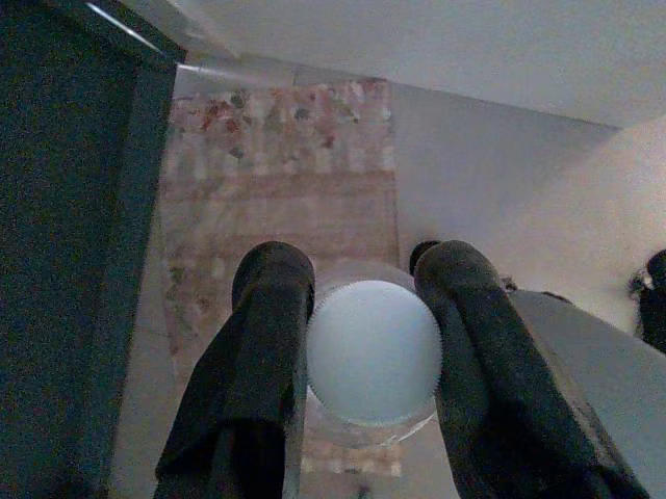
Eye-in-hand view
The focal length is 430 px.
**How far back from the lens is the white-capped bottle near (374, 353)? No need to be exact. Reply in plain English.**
About 8 cm.

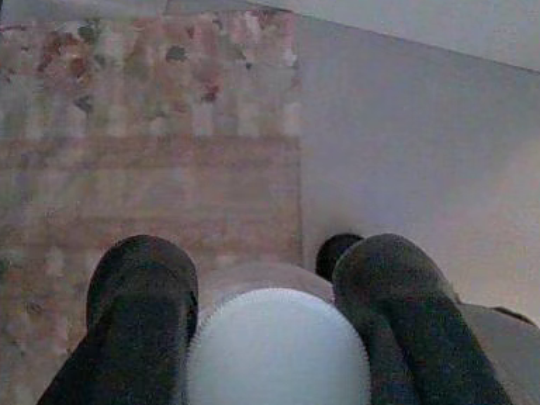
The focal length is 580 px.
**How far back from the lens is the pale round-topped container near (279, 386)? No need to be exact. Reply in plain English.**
About 8 cm.

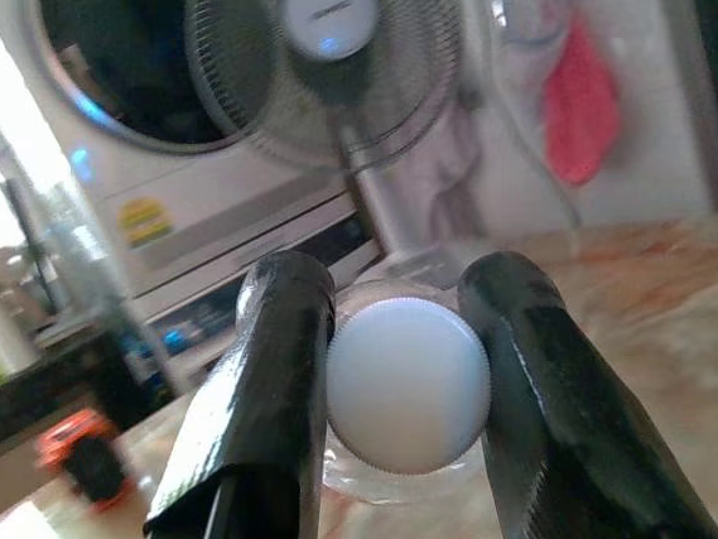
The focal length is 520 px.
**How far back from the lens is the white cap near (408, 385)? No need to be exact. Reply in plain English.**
About 8 cm.

